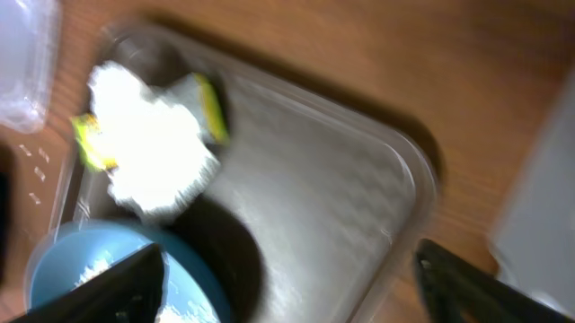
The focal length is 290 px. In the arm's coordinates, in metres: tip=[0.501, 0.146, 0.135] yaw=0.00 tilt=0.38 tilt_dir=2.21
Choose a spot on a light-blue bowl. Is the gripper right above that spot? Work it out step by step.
Light-blue bowl: pixel (104, 241)
Where the gripper would land: (327, 182)
Error right in the image: about -0.205 m
Error up in the image: about -0.066 m
Image right, in the arm's axes = (cos(yaw), sin(yaw)) = (cos(0.00), sin(0.00)) = (1.000, 0.000)
Image up, in the arm's axes = (-sin(yaw), cos(yaw)) = (0.000, 1.000)
Move = error right * image right + error up * image up = -0.205 * (1.000, 0.000) + (-0.066) * (0.000, 1.000) = (-0.205, -0.066) m
New position = tip + move = (0.501, 0.146) + (-0.205, -0.066) = (0.296, 0.080) m
Distance to move = sqrt((-0.205)^2 + (-0.066)^2) = 0.215 m
Lined up (within 0.02 m)? 0.215 >= 0.02, so no
